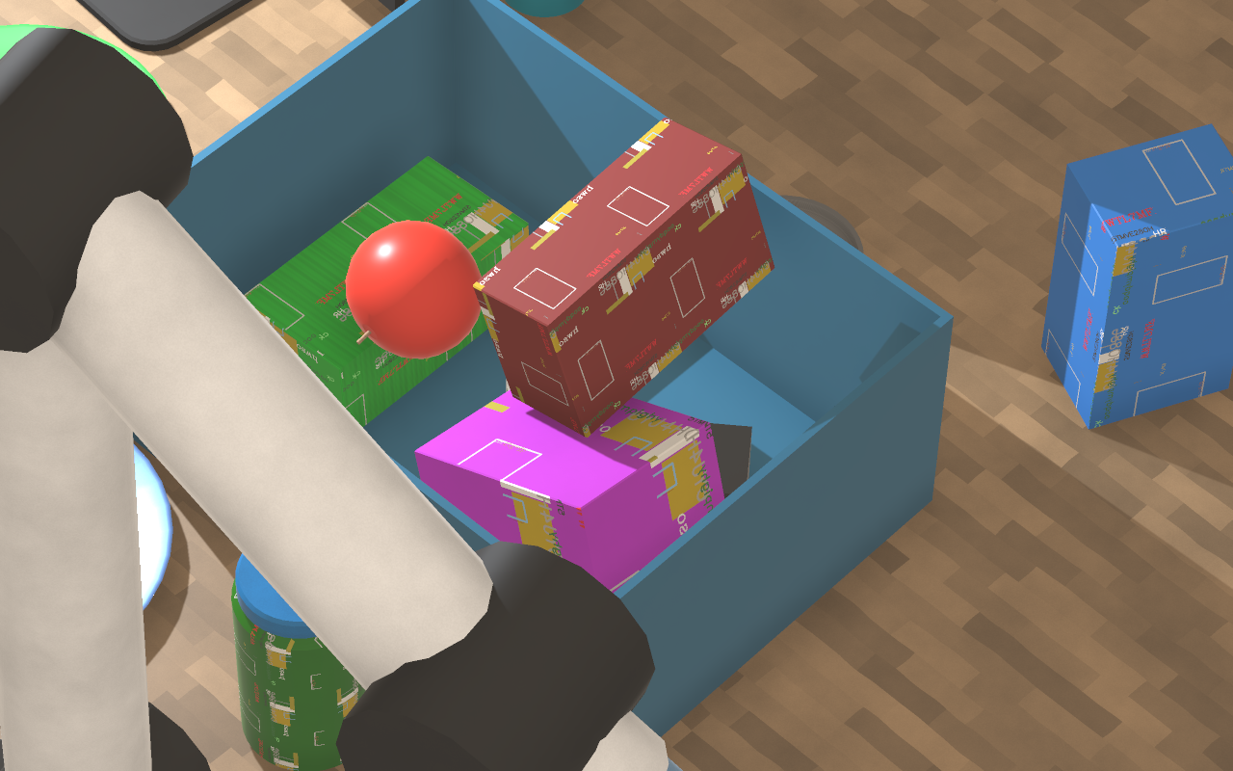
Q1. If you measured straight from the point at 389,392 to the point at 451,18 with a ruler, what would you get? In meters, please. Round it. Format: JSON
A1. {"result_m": 0.2}

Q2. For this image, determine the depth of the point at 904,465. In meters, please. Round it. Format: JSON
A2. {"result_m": 2.6}

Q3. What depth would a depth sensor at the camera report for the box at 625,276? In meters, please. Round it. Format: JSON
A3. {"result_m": 2.5}

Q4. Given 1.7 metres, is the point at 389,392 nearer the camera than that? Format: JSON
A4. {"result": false}

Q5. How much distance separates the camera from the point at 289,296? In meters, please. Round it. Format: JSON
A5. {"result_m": 2.7}

